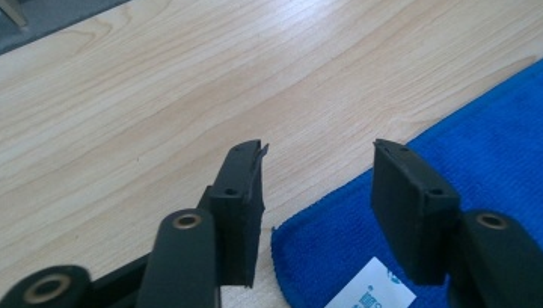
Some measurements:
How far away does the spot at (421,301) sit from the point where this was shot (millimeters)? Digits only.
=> 123
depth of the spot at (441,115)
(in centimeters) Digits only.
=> 16
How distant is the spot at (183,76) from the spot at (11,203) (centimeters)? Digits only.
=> 10
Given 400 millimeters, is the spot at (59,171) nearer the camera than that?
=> yes
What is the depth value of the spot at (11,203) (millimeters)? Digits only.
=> 158
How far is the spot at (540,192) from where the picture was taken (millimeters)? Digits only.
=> 139
